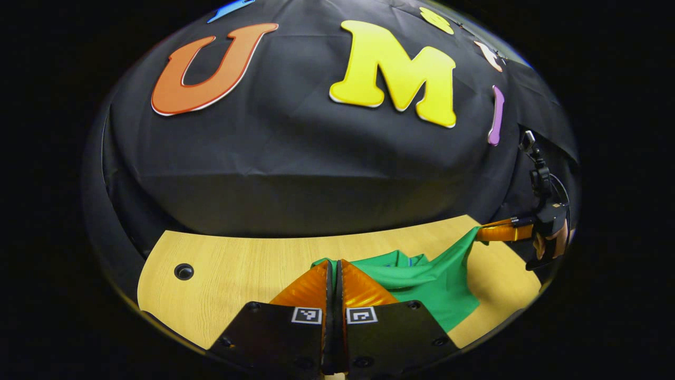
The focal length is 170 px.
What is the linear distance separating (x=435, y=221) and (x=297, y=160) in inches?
19.21

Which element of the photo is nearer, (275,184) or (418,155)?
(275,184)

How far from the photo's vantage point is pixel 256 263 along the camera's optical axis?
287 millimetres

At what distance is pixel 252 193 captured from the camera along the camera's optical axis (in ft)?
1.001

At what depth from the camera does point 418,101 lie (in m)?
0.293

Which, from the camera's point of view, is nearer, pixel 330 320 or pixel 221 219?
pixel 330 320

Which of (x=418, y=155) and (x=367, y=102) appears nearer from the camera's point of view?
(x=367, y=102)

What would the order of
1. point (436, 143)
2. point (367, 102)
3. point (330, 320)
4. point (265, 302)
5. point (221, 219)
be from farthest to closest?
point (436, 143), point (221, 219), point (367, 102), point (265, 302), point (330, 320)

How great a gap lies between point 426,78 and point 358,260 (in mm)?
504

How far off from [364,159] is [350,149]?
0.037 meters

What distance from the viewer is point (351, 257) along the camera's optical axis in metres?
0.340

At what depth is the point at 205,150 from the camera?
0.243 m

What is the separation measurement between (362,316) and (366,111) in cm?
33.9

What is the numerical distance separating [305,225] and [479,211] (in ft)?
2.440

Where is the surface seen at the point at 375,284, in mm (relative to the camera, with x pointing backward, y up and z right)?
(-99, -72, 27)

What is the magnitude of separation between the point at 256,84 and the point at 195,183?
0.254m

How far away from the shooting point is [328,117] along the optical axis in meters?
0.279

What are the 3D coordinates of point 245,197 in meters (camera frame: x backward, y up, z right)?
(-0.305, -0.010, -0.183)

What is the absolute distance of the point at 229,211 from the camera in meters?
0.309

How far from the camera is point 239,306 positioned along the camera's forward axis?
0.605 feet

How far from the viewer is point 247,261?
0.933 ft

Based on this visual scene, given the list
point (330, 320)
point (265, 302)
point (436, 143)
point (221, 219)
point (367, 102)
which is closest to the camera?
point (330, 320)

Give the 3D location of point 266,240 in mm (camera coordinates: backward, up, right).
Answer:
(-351, -123, -160)
